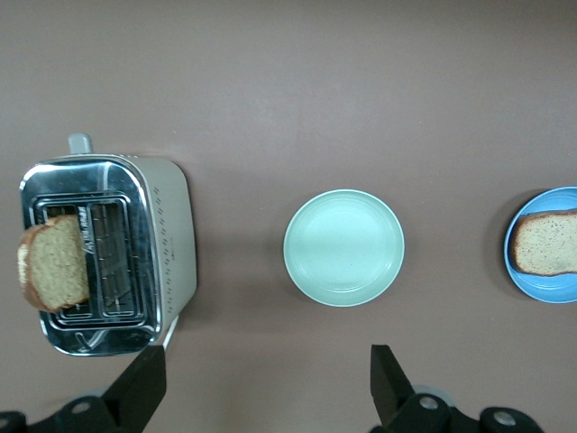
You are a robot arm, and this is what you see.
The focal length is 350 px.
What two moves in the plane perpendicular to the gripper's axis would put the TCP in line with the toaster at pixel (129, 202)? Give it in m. 0.179 m to the left and 0.062 m up
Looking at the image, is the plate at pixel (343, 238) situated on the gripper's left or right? right
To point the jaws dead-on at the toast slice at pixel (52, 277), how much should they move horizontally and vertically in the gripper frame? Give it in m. 0.262 m to the left and 0.023 m down
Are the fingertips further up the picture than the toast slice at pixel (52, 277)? no
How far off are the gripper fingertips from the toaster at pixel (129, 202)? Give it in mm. 311 mm
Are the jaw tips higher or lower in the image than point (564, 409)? higher
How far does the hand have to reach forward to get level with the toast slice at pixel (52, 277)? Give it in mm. 228 mm
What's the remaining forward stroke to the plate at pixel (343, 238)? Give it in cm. 42.8 cm
